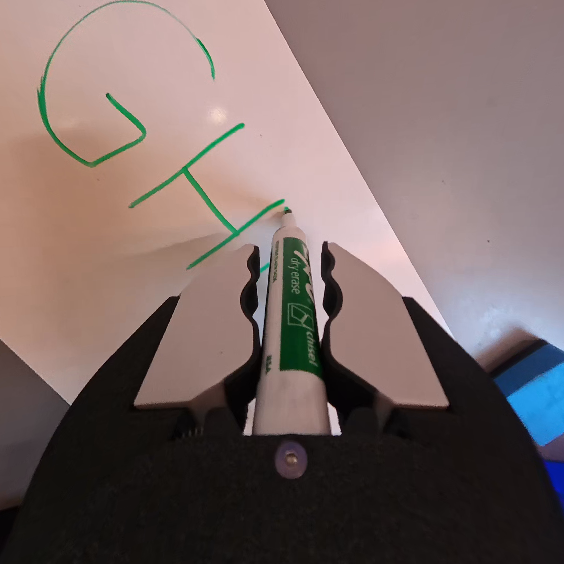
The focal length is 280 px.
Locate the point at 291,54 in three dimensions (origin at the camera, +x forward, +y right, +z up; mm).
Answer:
(132, 5, 114)

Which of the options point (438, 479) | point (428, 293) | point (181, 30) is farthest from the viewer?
point (428, 293)

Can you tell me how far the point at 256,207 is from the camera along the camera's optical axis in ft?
0.507

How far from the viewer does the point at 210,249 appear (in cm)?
16.1

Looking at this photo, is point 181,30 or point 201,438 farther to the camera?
point 181,30

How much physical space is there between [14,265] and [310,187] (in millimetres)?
173

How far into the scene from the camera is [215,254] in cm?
16.2

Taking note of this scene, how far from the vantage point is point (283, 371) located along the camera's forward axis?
7.1cm

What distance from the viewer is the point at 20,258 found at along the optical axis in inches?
6.36

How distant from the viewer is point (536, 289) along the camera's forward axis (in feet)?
0.563

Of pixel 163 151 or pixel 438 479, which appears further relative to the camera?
pixel 163 151

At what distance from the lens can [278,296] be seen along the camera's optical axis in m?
0.093

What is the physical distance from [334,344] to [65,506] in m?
0.061

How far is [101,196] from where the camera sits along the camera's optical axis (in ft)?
0.498

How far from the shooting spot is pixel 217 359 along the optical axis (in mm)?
74

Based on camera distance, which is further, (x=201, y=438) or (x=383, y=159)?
(x=383, y=159)

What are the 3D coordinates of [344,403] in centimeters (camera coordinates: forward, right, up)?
(7.4, 1.6, -3.2)

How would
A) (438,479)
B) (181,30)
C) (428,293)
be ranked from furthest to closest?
(428,293), (181,30), (438,479)

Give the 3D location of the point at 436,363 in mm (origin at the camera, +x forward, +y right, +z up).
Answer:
(71, 40, -21)

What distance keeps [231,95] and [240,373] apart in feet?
0.448

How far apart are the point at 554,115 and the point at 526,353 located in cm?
14.7

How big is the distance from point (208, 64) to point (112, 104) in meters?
0.053

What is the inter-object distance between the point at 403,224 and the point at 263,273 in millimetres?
87
